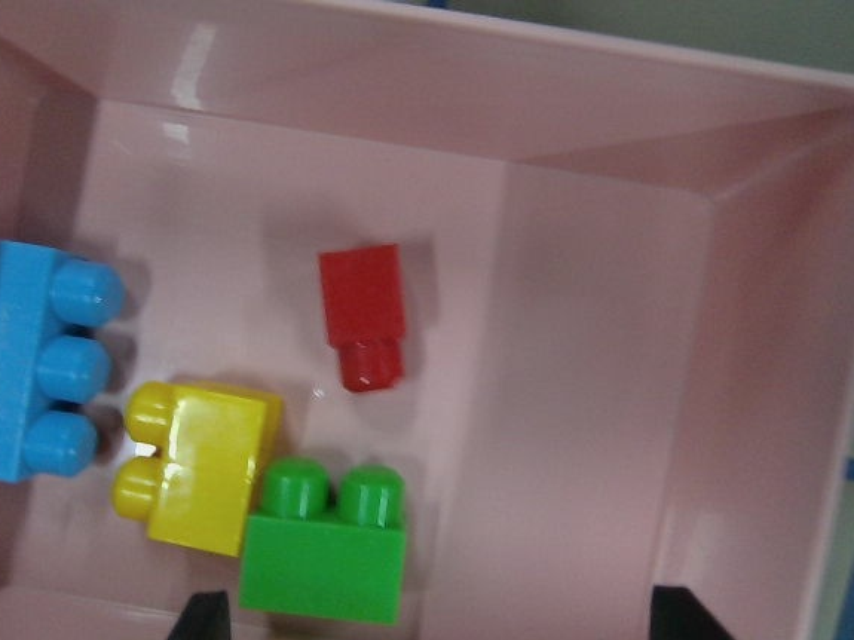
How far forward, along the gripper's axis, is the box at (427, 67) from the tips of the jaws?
About 3.0in
